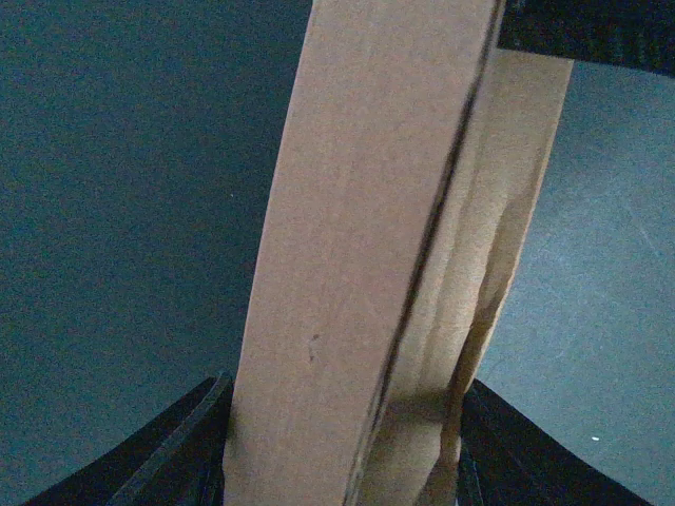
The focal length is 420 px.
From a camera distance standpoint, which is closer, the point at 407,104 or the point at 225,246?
the point at 407,104

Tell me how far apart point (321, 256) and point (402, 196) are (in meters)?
0.019

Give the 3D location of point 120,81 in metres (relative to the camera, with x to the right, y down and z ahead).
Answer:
(-0.087, -0.070, 0.163)

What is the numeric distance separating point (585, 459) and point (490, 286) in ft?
0.472

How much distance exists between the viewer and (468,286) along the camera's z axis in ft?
0.281

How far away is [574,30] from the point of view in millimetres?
63

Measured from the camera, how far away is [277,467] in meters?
0.084

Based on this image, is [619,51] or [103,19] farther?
[103,19]

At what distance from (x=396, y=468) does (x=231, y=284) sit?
108 millimetres

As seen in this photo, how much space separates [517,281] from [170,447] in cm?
14.8

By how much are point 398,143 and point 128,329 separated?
5.94 inches

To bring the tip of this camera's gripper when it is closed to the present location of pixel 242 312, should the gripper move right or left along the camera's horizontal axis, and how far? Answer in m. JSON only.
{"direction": "left", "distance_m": 0.041}

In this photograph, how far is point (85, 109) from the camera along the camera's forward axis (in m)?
0.165

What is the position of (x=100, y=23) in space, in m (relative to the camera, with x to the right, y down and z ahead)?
(-0.094, -0.092, 0.161)

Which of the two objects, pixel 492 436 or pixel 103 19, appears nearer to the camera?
pixel 492 436

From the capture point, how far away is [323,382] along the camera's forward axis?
0.263 feet

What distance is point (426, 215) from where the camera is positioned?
0.073 m

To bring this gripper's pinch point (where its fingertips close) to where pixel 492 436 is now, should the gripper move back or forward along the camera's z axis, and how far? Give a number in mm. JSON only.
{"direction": "back", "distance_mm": 28}

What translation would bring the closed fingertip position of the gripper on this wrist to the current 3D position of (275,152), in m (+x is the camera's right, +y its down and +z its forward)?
(-0.026, -0.075, 0.070)

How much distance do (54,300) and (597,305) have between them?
0.228 metres

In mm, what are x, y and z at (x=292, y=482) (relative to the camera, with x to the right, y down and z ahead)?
(-9, 45, 83)

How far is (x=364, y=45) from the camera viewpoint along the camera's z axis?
2.93 inches

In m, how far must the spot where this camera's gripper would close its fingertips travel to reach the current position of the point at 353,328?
0.027

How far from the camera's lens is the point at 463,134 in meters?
0.070

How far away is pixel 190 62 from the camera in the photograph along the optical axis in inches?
6.40
